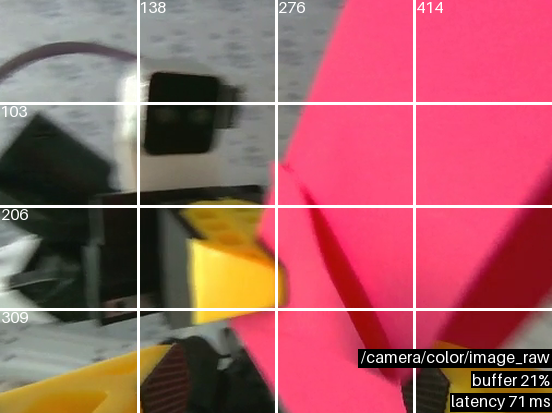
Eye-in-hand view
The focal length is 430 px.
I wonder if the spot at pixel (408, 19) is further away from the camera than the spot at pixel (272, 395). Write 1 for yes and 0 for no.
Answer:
0
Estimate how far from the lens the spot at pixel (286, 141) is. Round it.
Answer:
It's about 30 inches away.
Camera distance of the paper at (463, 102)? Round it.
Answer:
The camera is 3 inches from the paper at (463, 102).
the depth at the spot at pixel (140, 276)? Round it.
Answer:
It's 8 inches away.
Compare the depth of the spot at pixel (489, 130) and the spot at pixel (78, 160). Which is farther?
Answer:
The spot at pixel (78, 160) is further away.
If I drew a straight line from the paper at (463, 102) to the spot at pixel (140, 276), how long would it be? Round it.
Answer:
I get 7 inches.
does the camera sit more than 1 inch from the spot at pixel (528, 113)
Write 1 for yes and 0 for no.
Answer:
1
